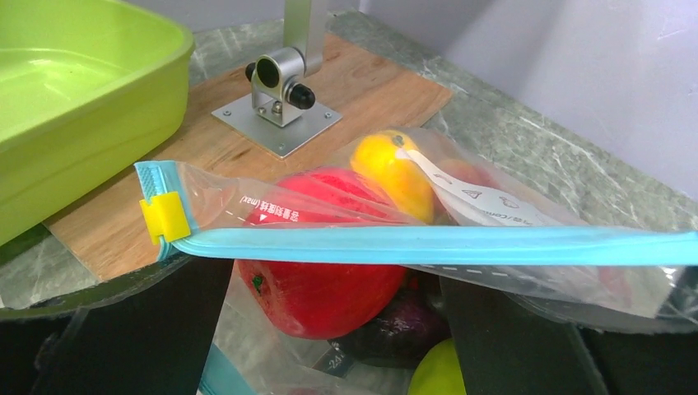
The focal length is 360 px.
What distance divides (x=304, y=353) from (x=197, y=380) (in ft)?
0.41

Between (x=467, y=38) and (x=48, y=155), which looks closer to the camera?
(x=48, y=155)

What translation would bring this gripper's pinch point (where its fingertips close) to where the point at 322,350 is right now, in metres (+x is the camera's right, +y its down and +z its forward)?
(-0.011, 0.083, 0.086)

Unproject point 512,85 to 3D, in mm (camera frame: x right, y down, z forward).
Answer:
(250, -173, 537)

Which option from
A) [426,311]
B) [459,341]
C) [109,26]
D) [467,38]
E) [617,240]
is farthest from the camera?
[467,38]

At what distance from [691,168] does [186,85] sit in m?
0.57

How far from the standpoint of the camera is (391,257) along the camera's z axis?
8.4cm

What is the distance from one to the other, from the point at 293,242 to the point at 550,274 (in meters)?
0.06

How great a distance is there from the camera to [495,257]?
3.05 inches

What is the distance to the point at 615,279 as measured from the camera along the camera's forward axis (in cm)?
7.5

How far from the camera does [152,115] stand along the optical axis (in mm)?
277

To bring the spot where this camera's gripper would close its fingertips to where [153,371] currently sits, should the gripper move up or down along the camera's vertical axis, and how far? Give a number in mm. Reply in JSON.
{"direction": "down", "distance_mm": 26}

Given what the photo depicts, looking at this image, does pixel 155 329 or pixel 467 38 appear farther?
pixel 467 38

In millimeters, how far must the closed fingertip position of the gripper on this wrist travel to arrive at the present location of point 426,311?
78

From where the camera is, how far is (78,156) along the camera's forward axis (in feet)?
0.77

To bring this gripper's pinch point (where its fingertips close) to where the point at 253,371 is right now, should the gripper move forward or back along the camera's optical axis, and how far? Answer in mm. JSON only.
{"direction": "forward", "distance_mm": 71}

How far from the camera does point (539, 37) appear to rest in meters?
0.48

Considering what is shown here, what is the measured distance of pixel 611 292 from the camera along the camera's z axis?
0.08 metres

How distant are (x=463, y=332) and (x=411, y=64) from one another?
0.51m

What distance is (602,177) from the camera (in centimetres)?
42.4

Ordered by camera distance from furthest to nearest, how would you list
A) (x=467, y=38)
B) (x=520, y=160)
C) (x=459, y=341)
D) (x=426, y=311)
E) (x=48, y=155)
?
(x=467, y=38)
(x=520, y=160)
(x=48, y=155)
(x=426, y=311)
(x=459, y=341)

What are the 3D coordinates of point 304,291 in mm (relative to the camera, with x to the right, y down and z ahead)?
(-17, 36, 139)

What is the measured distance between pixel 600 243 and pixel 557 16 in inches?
20.08

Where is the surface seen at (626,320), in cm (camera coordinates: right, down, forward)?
(5.0, 2.2, 6.3)

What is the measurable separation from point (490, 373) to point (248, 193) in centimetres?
9.2

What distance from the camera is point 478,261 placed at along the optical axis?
7.9 cm

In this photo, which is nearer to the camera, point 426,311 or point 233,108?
point 426,311
